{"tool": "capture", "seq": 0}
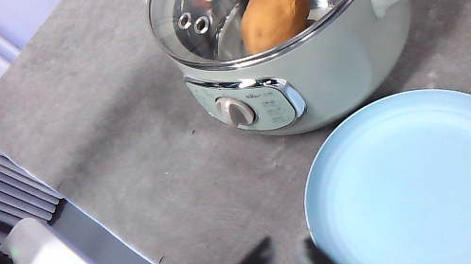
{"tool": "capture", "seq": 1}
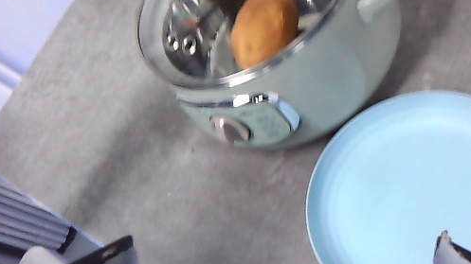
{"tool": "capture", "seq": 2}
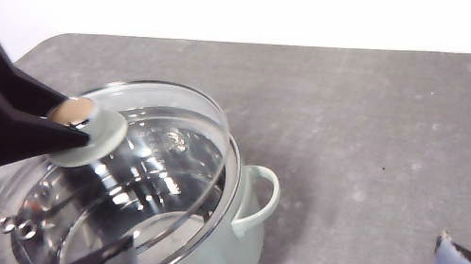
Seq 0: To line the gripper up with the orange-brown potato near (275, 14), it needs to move 0.4 in to the left.
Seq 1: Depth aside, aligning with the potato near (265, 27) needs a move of 0.8 in to the left and 1.9 in up.
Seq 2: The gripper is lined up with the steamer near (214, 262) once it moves 2.4 in to the left and 5.5 in down.
